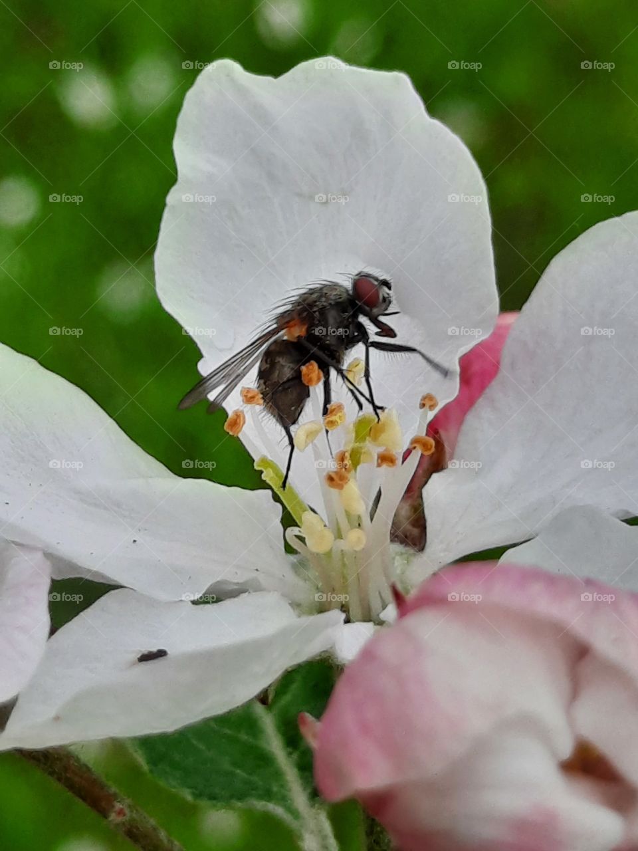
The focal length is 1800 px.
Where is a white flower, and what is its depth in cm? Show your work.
Pixel: (334, 225)
Edges: (300, 67), (377, 616)
Span in the image = sqrt((377 - 300)^2 + (616 - 67)^2) = 554 px
Real span: about 2.1 cm
Distance from the camera = focal length * real span / span in the image = 1800 * 2.1 / 554 = 6.8 cm
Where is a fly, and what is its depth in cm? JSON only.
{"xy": [306, 343], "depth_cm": 6.9}
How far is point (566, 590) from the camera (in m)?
0.05
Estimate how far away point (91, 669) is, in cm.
6.2
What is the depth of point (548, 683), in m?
0.05
